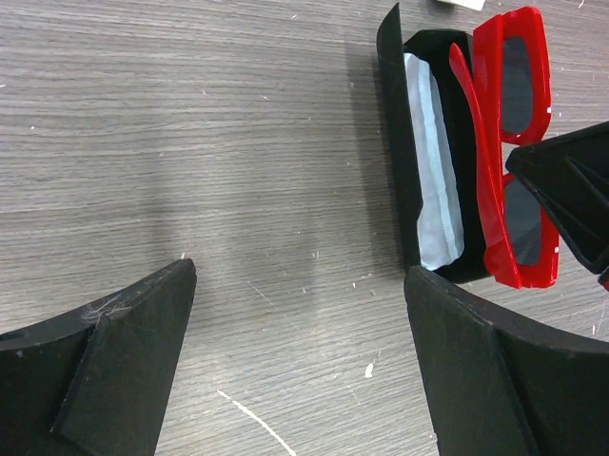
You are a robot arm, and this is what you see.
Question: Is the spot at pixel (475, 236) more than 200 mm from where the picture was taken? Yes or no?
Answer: Yes

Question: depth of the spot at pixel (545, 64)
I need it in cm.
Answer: 18.0 cm

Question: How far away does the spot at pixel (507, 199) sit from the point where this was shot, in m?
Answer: 0.201 m

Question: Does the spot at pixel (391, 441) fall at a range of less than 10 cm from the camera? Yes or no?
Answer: No

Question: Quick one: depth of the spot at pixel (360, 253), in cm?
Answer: 24.1 cm

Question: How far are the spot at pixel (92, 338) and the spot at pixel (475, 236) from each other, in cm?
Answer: 25.1 cm

